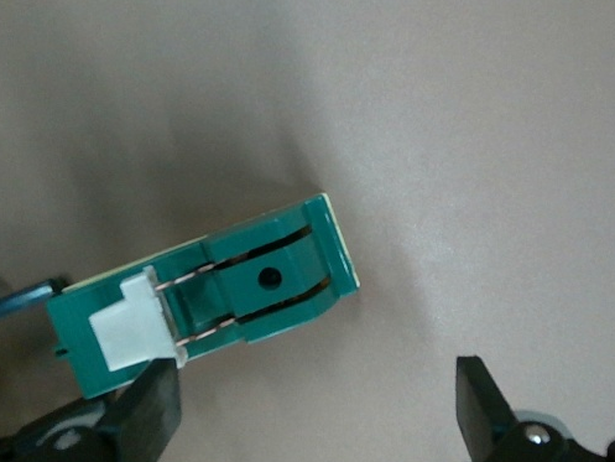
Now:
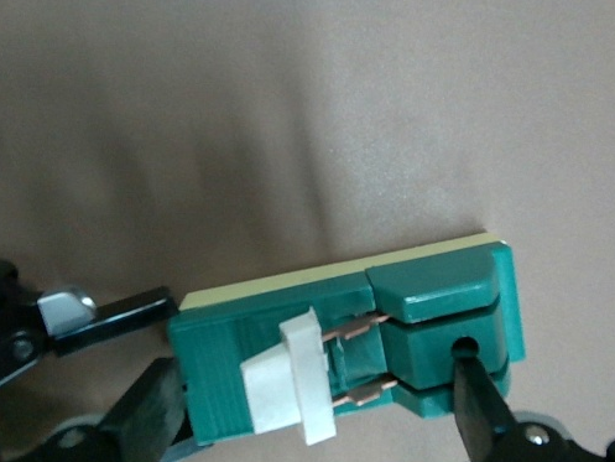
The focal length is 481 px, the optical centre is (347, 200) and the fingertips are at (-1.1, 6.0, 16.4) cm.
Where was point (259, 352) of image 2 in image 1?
[105, 307]
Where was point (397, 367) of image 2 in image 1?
[227, 304]
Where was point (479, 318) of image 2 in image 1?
[279, 250]
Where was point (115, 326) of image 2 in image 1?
[6, 308]
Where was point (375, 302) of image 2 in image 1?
[204, 255]
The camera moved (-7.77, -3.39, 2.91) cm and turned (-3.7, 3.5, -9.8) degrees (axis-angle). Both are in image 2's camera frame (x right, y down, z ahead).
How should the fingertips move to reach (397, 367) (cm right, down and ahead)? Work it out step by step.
Same point in image 1: (227, 304)
Lens distortion: small
Corrected for the turn = (227, 304) rotated by (3.7, -3.5, 9.8) degrees = (183, 249)
Parallax in x = 183 - 397 = -214 px
Pixels from centre = 183 - 347 = -164 px
Depth = (focal length * move right - pixels from centre * move ahead) / parallax = (481 * (-7.77) - (-164) * 2.91) / (-214) = (-3737.37 - (-477.24)) / (-214) = -3260.13 / (-214) = 15.2 cm
Right of the camera = (x - centre x) * depth / focal length = (397 - 347) * 15.2 / 481 = 1.6 cm
Down from the camera = (y - centre y) * depth / focal length = (367 - 200) * 15.2 / 481 = 5.3 cm
From the fingertips = (right, down, depth) - fingertips = (1.6, 5.3, 15.2) - (-1.1, 6.0, 16.4) = (2.7, -0.7, -1.2) cm
Between the fingers? maybe
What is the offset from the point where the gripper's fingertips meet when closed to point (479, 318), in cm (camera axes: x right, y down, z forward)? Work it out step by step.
Same point in image 1: (279, 250)
Lens distortion: small
Corrected for the turn = (279, 250) rotated by (3.7, -3.5, 9.8) degrees = (244, 204)
Parallax in x = 244 - 479 = -235 px
Pixels from centre = 244 - 347 = -103 px
Depth = (focal length * move right - pixels from centre * move ahead) / parallax = (481 * (-7.77) - (-103) * 2.91) / (-235) = (-3737.37 - (-299.73)) / (-235) = -3437.64 / (-235) = 14.6 cm
Right of the camera = (x - centre x) * depth / focal length = (479 - 347) * 14.6 / 481 = 4.0 cm
Down from the camera = (y - centre y) * depth / focal length = (318 - 200) * 14.6 / 481 = 3.6 cm
From the fingertips = (right, down, depth) - fingertips = (4.0, 3.6, 14.6) - (-1.1, 6.0, 16.4) = (5.1, -2.4, -1.8) cm
Between the fingers? no
